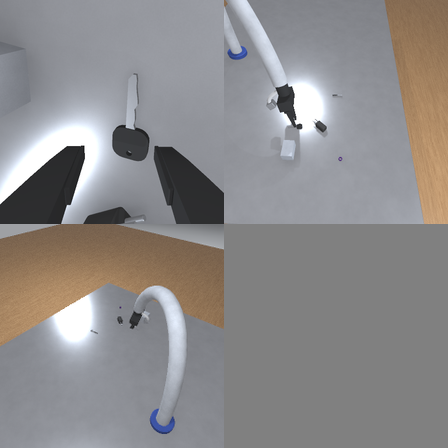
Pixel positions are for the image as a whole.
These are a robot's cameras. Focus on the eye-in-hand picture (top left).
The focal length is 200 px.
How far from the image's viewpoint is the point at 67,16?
0.108 metres

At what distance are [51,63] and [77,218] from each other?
153 mm

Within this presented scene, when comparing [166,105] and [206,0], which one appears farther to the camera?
[166,105]

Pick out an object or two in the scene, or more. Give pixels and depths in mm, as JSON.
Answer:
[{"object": "key", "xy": [129, 131], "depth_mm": 122}]

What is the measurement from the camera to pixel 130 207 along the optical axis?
0.519ft

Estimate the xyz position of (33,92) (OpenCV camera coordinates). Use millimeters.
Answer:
(-55, -14, 144)

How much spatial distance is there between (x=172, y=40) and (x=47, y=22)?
70 mm

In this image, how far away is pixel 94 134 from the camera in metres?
0.139

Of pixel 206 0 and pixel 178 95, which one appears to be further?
pixel 178 95

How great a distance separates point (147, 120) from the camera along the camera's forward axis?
0.383ft

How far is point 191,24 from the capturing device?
0.283ft

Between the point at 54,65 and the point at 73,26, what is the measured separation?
0.093 ft

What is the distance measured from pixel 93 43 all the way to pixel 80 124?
0.184ft

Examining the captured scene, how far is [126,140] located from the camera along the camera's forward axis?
0.126 meters

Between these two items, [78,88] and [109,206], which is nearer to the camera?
[78,88]

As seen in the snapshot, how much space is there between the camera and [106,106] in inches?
4.88

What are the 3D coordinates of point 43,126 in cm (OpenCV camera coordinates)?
(-5.2, 1.1, 15.6)

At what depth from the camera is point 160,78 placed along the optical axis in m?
0.103
